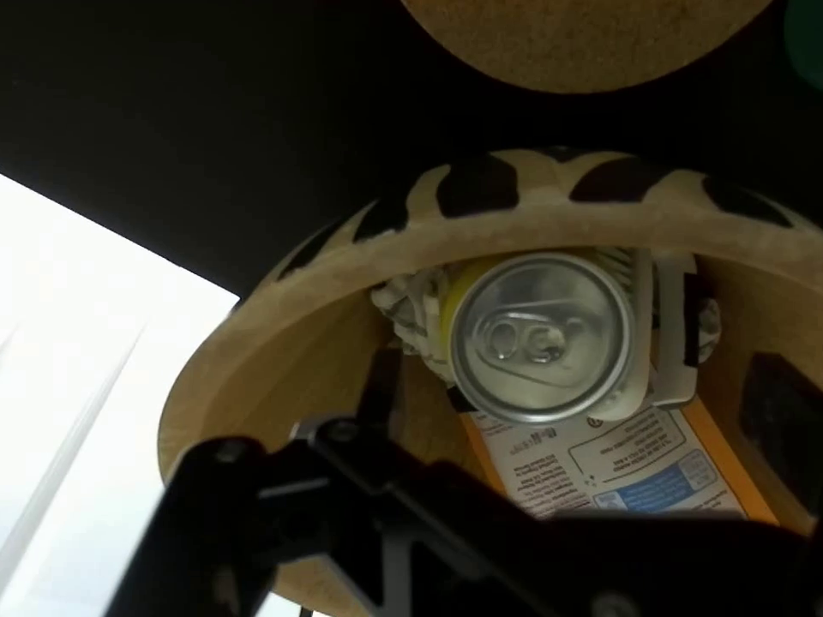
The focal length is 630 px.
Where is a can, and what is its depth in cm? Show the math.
Position in the image: (537, 315)
Opposite edges: (446, 344), (633, 331)
Apparent span = √((633 − 446)² + (344 − 331)²) = 187 px
Physical span ≈ 5.5 cm
Depth = focal length × physical span / apparent span = 630 × 5.5 / 187 = 18.5 cm
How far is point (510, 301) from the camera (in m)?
0.177
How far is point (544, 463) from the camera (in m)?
0.324
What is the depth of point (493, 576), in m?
0.076
